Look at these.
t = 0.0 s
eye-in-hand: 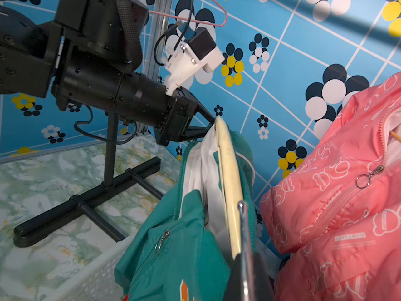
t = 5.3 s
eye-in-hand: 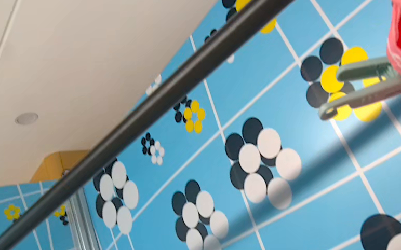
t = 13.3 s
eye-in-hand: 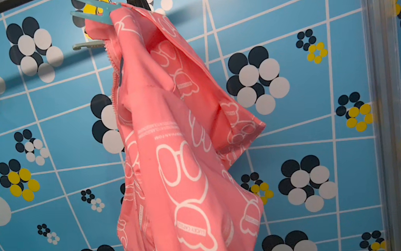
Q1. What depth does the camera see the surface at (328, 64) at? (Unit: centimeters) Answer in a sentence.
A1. Measured from the camera, the surface at (328, 64) is 59.2 centimeters away.

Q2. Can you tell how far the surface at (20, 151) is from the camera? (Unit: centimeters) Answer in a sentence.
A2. The camera is separated from the surface at (20, 151) by 62.6 centimeters.

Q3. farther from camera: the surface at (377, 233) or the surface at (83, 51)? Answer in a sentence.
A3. Of the surface at (377, 233) and the surface at (83, 51), the one sitting further away is the surface at (377, 233).

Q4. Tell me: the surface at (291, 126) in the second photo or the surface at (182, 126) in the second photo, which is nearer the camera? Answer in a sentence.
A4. Out of the surface at (291, 126) in the second photo and the surface at (182, 126) in the second photo, closest to the camera is the surface at (291, 126) in the second photo.

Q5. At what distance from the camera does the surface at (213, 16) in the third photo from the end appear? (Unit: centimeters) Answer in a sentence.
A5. The distance from the camera to the surface at (213, 16) in the third photo from the end is 67.0 centimeters.

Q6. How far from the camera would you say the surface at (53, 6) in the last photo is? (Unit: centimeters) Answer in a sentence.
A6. Judging by eye, the surface at (53, 6) in the last photo is 56.5 centimeters from the camera.

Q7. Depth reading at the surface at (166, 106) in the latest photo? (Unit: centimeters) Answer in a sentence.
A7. Measured from the camera, the surface at (166, 106) in the latest photo is 18.3 centimeters away.

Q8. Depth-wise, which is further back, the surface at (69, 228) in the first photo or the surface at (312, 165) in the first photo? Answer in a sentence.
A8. Of the pair the surface at (69, 228) in the first photo and the surface at (312, 165) in the first photo, the one farther out is the surface at (69, 228) in the first photo.

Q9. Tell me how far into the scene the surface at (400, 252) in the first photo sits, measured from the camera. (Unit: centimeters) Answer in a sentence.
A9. Seen from the camera, the surface at (400, 252) in the first photo lies at a depth of 17.7 centimeters.

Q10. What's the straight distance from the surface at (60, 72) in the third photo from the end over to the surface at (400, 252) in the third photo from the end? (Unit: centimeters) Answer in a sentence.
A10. As the crow flies, the surface at (60, 72) in the third photo from the end to the surface at (400, 252) in the third photo from the end is 39.2 centimeters.

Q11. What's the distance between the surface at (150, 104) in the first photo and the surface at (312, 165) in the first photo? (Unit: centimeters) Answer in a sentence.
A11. The distance from the surface at (150, 104) in the first photo to the surface at (312, 165) in the first photo is 31.2 centimeters.

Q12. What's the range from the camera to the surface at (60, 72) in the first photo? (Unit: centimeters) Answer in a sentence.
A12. The photo places the surface at (60, 72) in the first photo at a depth of 25.3 centimeters.

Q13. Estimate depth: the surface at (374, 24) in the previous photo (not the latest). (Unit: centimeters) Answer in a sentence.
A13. Along the camera's viewing axis, the surface at (374, 24) in the previous photo (not the latest) is 40.3 centimeters out.

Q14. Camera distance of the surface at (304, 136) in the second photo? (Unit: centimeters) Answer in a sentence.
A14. From where the picture was taken, the surface at (304, 136) in the second photo is about 47.0 centimeters away.

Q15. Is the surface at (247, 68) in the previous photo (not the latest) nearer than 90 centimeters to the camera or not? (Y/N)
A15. Y

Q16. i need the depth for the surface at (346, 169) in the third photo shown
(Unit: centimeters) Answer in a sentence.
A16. The surface at (346, 169) in the third photo shown appears at a camera distance of 63.8 centimeters.

